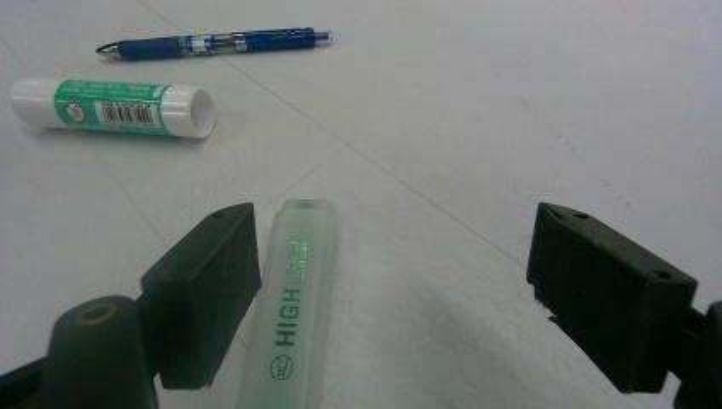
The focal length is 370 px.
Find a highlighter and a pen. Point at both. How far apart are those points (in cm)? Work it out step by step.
Highlighter: pixel (293, 307), depth ≈ 12.0 cm
Pen: pixel (212, 43), depth ≈ 22.9 cm
Gap in the image plane ≈ 15.2 cm
Depth gap = 22.9 − 12.0 = 10.9 cm
Total distance = √(gap in the image plane² + depth gap²) = √(15.2² + 10.9²) = 18.7 cm
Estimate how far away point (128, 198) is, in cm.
16.8
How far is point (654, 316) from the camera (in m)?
0.063
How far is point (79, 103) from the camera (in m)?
0.176
